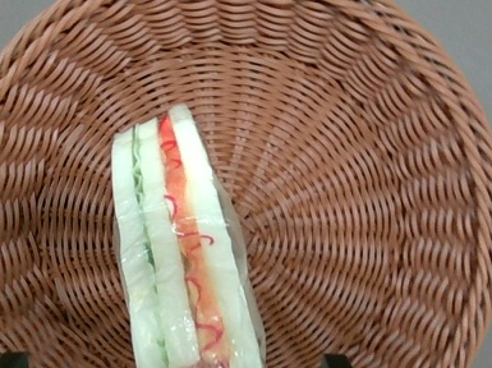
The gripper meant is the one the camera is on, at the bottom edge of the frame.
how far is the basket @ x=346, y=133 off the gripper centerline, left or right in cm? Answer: 8.8 cm to the right or so.
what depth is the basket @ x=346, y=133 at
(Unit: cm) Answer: Estimated at 28.5 cm.
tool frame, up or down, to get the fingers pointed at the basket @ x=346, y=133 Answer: Move up.
